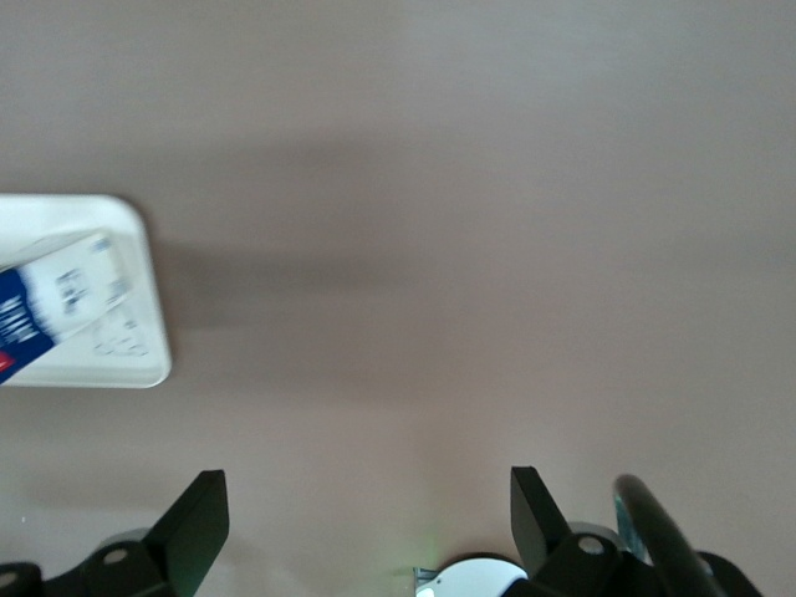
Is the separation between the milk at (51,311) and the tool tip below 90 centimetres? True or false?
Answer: true
